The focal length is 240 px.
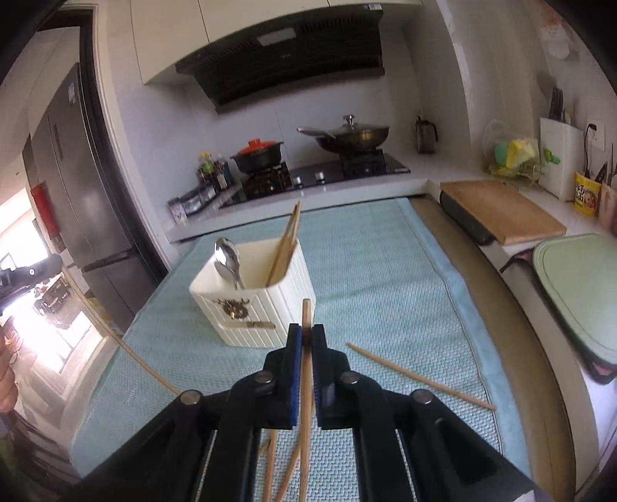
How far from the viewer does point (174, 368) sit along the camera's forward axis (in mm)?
365

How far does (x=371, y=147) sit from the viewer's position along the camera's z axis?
829mm

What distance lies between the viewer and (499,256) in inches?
12.46

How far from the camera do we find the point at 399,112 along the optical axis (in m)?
0.99

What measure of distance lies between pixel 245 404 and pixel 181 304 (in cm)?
55.6

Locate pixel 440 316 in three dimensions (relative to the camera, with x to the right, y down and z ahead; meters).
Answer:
(0.215, 0.077, 0.325)

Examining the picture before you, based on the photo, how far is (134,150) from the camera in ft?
2.29

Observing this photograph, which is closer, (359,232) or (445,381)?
(445,381)

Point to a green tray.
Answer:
(578,277)

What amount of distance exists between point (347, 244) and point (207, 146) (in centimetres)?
114.6

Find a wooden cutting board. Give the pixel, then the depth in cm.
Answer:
(501, 209), 37.6 cm

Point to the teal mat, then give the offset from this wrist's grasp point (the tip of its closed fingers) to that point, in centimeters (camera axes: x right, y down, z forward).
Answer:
[385, 270], offset (15.9, -3.0, 32.2)

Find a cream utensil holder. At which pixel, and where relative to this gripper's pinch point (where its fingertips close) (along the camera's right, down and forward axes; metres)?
[255,297], offset (-0.065, 0.002, 0.168)

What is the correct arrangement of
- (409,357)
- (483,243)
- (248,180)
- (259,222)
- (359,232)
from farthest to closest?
(248,180), (259,222), (359,232), (483,243), (409,357)

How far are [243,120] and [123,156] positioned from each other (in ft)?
2.32

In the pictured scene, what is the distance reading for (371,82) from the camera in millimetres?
915

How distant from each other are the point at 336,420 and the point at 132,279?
132.6cm

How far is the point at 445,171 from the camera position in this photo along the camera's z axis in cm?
68.8

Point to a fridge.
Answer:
(77, 173)

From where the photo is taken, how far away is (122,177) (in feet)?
2.23

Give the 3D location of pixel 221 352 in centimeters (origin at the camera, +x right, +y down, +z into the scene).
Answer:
(-14.6, 14.9, 38.0)

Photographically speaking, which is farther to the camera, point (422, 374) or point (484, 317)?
point (484, 317)
